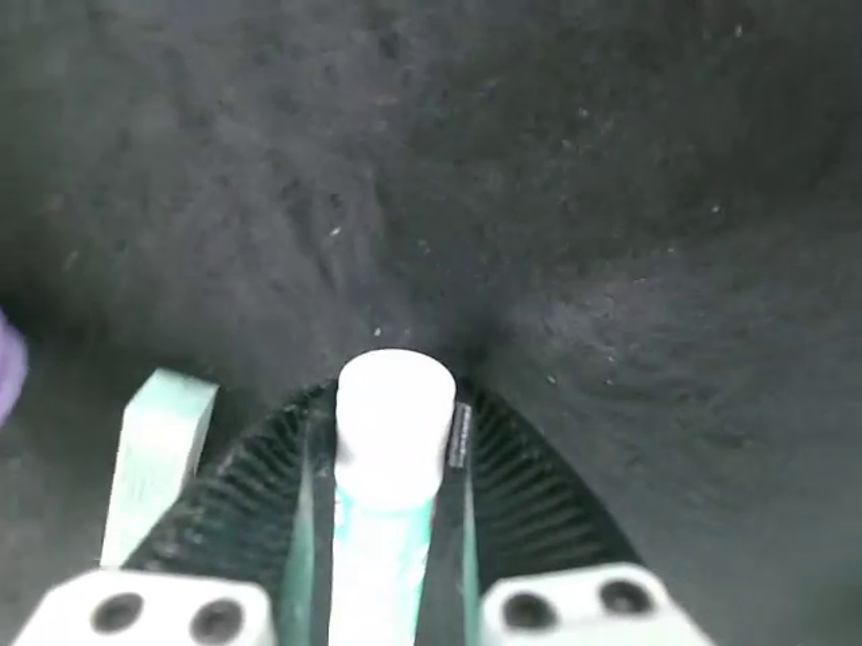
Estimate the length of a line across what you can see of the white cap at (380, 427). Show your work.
Physical span ≈ 2.1 cm
Endpoints: (338, 422), (447, 435)
Span in the image = √((447 − 338)² + (435 − 422)²) = 110 px
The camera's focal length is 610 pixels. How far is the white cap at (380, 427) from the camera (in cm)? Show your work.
Depth = focal length × physical span / span in the image = 610 × 2.1 / 110 = 11.6 cm
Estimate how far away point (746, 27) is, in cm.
11.1
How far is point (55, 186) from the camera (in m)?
0.129
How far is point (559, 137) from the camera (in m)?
0.123
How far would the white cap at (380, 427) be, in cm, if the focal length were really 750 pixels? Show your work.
Depth = focal length × physical span / span in the image = 750 × 2.1 / 110 = 14.3 cm
